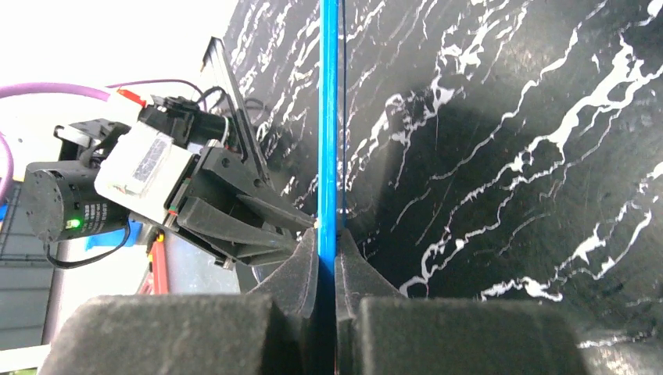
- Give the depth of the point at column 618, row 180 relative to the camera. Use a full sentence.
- The depth at the point at column 618, row 180 is 18.5cm.
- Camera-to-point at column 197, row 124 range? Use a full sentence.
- The point at column 197, row 124 is at a depth of 58.4cm.
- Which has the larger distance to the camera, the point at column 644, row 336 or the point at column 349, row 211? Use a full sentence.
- In this photo, of the point at column 644, row 336 and the point at column 349, row 211, the more distant one is the point at column 349, row 211.
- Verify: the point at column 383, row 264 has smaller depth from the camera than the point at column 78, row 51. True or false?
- true
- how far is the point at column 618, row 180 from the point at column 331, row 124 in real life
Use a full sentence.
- Going straight from the point at column 331, row 124 to the point at column 618, row 180 covers 17.7cm.
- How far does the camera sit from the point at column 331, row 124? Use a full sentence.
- The point at column 331, row 124 has a depth from the camera of 10.6cm.
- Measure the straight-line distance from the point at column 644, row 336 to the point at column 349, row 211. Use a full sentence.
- A string stretched from the point at column 644, row 336 to the point at column 349, row 211 would measure 23.4cm.
